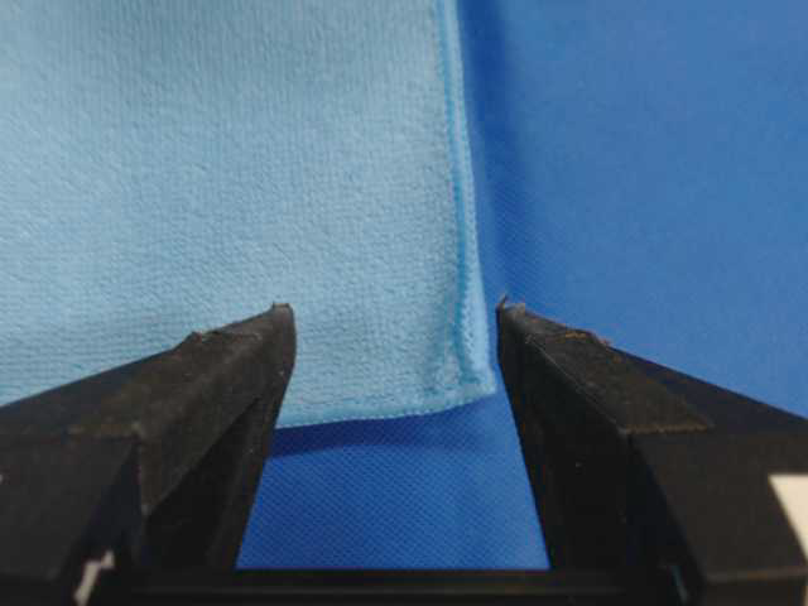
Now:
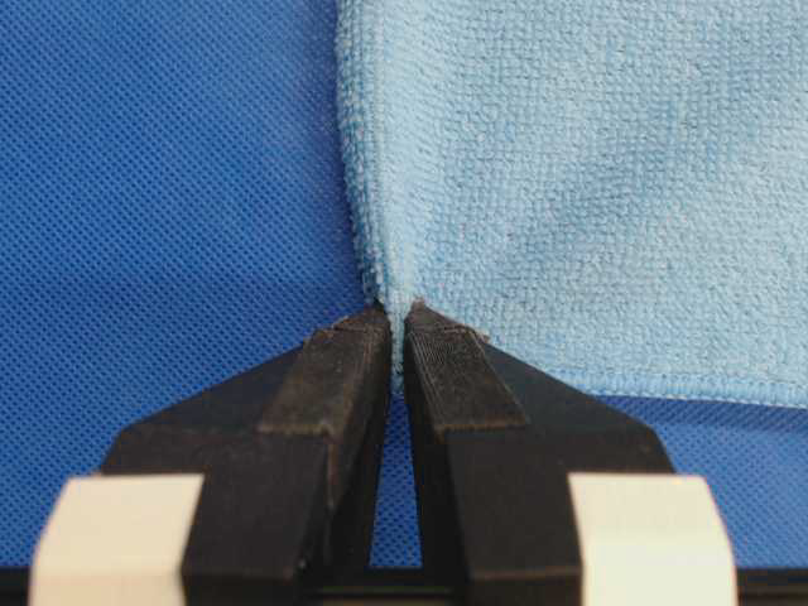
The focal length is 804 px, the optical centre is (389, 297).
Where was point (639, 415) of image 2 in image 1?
on the gripper
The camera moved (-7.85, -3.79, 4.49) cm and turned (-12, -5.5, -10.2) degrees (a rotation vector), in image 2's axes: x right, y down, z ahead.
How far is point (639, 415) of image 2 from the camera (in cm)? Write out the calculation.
In image 1: it moves with the camera, so can't triangulate
Depth ≈ 10.1 cm
